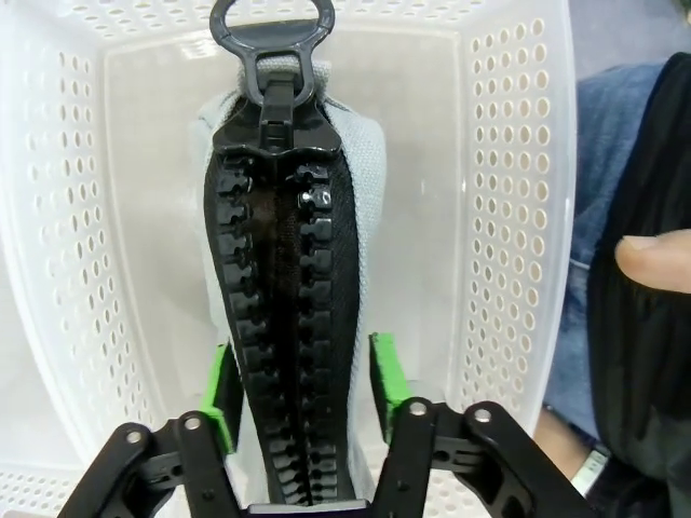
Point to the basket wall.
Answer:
(507, 215)

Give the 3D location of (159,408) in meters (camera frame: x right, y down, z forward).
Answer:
(-0.123, 0.094, 0.238)

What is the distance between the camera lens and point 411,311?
8.28 inches

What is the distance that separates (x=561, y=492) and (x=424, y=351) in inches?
5.63

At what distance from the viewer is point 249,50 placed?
0.107 m

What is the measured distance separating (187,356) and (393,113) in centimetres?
18.5

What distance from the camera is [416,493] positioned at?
77 mm

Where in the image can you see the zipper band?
(282, 271)

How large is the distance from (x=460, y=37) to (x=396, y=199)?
0.096 m

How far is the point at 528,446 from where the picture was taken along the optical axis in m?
0.087

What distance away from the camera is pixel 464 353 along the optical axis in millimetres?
209

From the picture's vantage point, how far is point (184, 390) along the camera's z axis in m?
0.235

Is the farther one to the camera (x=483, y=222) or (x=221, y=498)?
(x=483, y=222)

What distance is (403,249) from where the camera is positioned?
20.4cm

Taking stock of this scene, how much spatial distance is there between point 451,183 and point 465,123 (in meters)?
0.034

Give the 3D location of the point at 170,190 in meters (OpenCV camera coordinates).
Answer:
(-0.095, -0.045, 0.205)

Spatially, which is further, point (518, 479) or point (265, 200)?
point (265, 200)

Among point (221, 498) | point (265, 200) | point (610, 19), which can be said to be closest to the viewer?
point (221, 498)

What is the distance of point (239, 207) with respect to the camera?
104 millimetres
